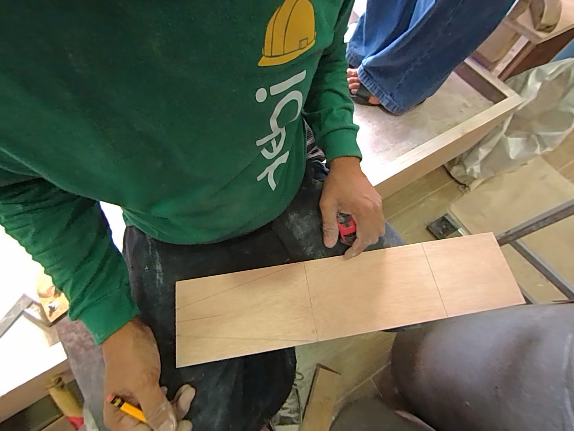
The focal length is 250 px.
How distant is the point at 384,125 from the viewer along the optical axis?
0.75m

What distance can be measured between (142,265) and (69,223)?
0.12m

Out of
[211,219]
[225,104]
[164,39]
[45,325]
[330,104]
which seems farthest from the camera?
[45,325]

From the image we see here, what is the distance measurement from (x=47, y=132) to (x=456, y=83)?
3.403 ft

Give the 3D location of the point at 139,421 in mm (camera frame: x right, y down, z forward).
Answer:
(-170, 237, 286)

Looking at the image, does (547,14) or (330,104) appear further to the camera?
(547,14)

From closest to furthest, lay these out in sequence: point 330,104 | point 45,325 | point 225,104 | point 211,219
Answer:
point 225,104, point 211,219, point 330,104, point 45,325

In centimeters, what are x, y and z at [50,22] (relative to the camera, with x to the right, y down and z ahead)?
(-14.2, -11.6, 15.0)

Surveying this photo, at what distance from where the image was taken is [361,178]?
40.6cm

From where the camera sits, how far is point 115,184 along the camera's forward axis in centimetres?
26.9

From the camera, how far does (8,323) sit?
1.744 feet

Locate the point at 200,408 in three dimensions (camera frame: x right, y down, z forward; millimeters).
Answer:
(-117, 262, 338)

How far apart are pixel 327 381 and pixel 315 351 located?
0.293ft

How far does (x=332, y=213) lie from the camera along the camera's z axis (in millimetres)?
391

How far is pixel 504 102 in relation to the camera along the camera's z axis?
2.387 feet

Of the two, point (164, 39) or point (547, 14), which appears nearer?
point (164, 39)

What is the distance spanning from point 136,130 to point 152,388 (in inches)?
11.35

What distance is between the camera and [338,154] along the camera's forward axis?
0.41 metres

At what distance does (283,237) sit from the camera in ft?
1.41

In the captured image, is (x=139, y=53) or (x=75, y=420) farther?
(x=75, y=420)

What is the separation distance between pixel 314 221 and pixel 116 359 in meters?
0.34

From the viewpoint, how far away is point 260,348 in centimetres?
35.8

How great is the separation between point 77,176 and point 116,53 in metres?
0.14
